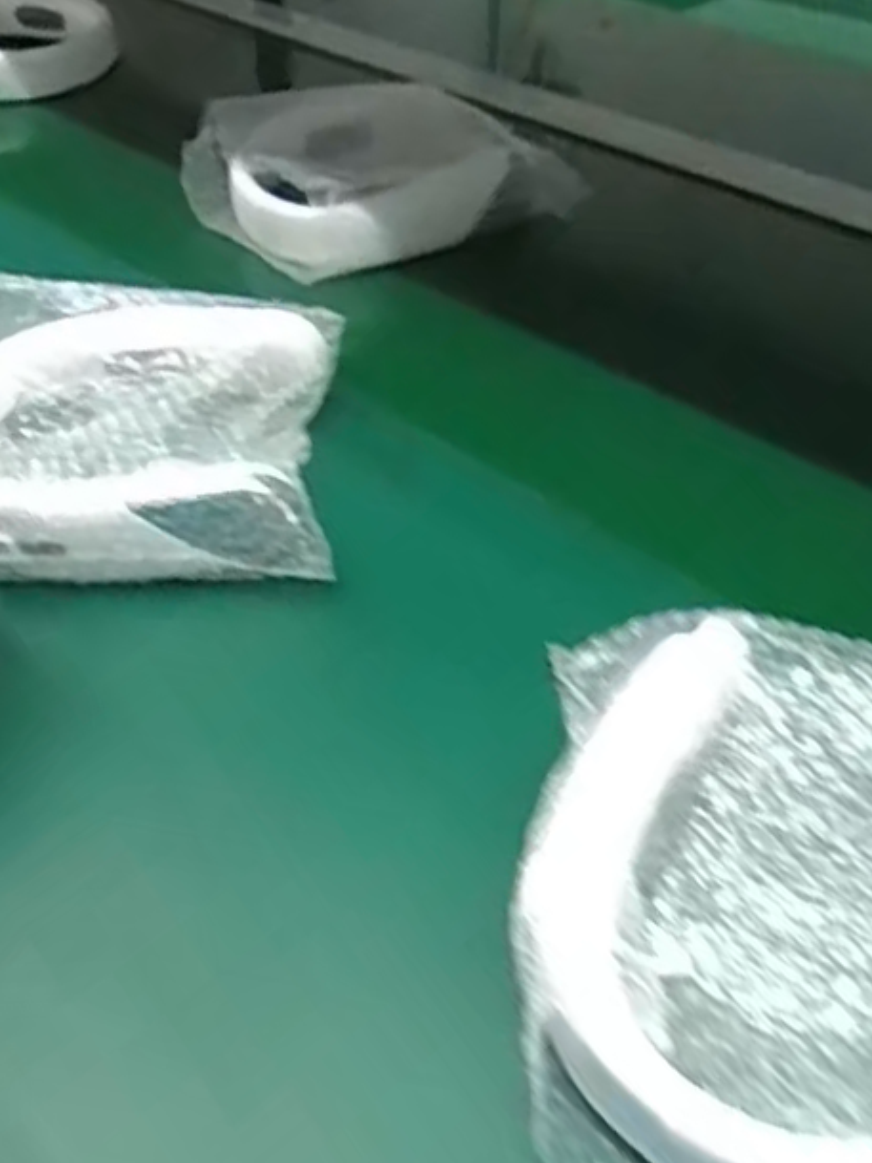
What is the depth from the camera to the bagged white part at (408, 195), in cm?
90.0
